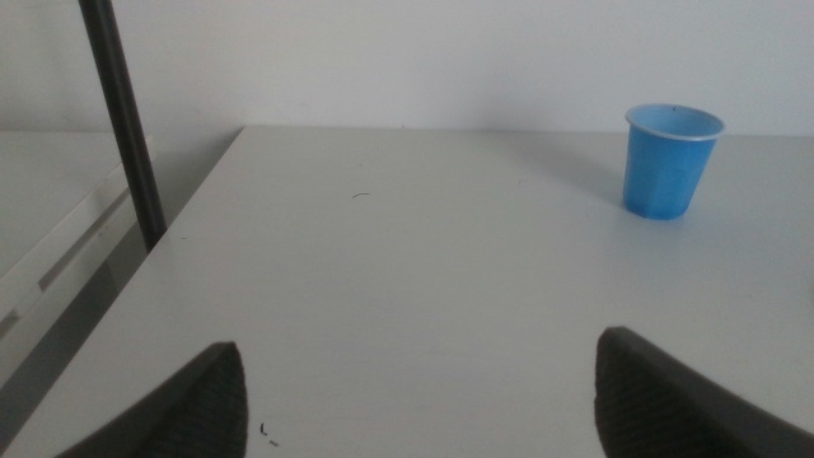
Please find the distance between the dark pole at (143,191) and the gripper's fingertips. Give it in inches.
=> 15.4 inches
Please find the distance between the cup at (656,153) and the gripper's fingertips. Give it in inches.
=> 14.8 inches
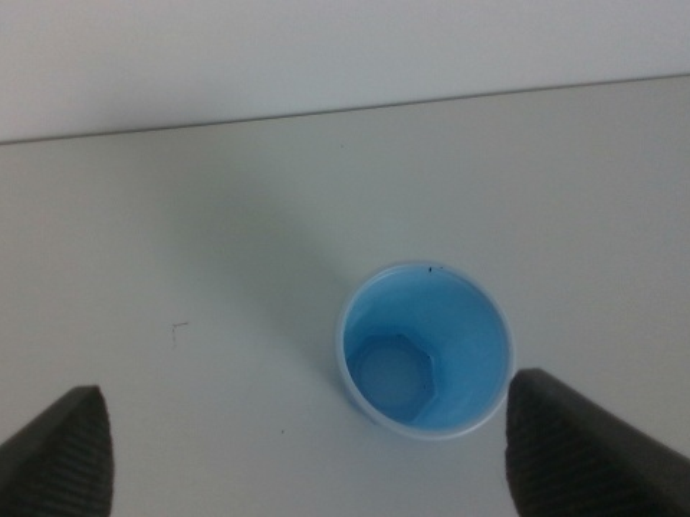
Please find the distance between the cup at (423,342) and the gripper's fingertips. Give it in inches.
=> 8.7 inches
